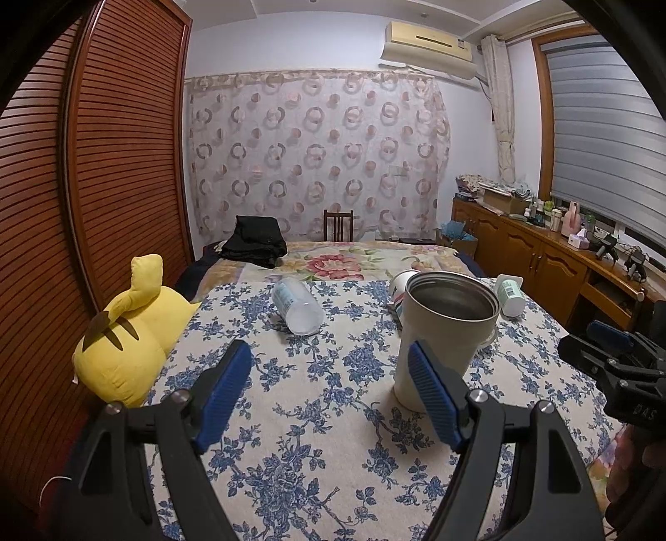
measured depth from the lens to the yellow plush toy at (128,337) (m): 0.44
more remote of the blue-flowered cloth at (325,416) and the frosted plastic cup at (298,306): frosted plastic cup
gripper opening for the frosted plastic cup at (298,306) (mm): 54
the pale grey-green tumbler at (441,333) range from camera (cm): 18
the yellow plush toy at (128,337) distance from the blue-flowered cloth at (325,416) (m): 0.51
